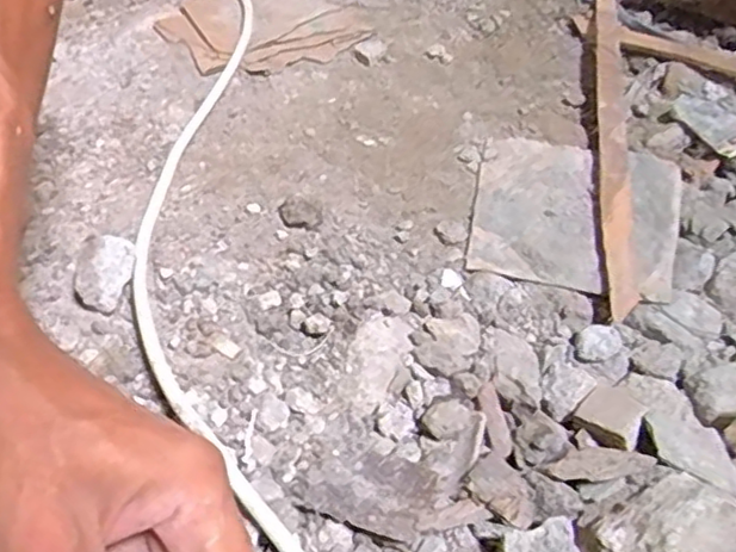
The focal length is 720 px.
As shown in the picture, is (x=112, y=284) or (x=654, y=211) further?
(x=654, y=211)

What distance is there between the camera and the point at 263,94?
2.142ft

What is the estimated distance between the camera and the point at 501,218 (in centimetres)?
52.2

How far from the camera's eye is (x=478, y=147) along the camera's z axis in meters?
0.592

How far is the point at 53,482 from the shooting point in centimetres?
21.3

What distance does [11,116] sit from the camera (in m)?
0.263

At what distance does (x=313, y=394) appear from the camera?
0.412 m

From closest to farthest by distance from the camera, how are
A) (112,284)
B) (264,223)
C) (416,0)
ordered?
1. (112,284)
2. (264,223)
3. (416,0)

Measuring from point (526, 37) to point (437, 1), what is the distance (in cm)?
11.6

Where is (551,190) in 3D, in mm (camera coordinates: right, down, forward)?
(140, -65, 547)

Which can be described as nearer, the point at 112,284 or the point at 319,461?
the point at 319,461

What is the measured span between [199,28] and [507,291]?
0.450 m

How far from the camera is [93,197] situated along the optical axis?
0.557m

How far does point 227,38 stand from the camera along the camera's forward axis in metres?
0.705

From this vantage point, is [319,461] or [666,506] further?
[319,461]

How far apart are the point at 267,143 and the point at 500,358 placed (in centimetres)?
28.3

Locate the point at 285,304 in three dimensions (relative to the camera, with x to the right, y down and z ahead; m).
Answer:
(-0.053, 0.018, 0.463)

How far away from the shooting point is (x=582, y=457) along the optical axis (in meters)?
0.377

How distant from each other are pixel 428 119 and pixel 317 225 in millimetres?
168

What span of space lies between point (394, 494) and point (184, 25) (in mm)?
560

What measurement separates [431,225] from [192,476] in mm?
325

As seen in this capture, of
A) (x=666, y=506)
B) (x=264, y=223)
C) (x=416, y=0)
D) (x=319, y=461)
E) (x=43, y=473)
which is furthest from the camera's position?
(x=416, y=0)

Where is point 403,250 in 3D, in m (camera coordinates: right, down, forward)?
(0.025, -0.018, 0.507)
